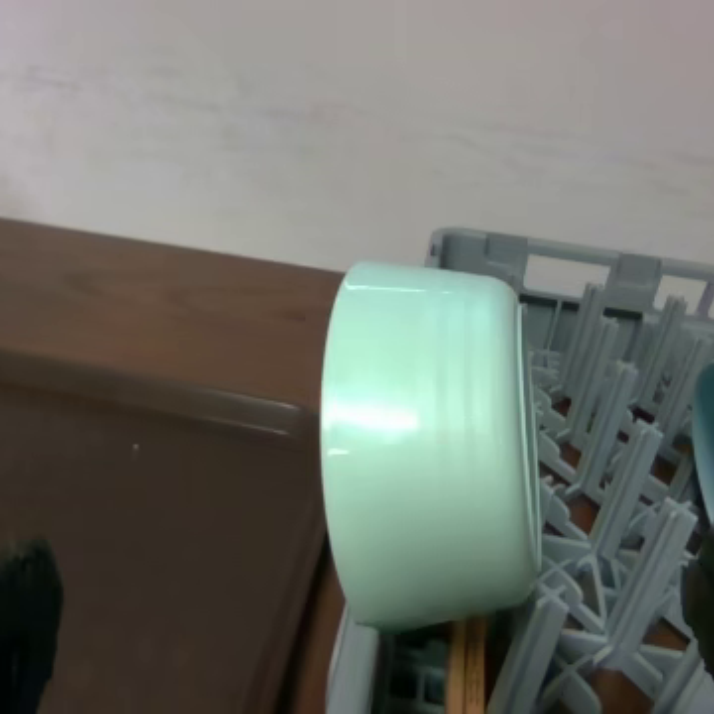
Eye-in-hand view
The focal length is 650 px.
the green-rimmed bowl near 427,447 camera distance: 14.7 centimetres
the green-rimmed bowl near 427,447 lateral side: right
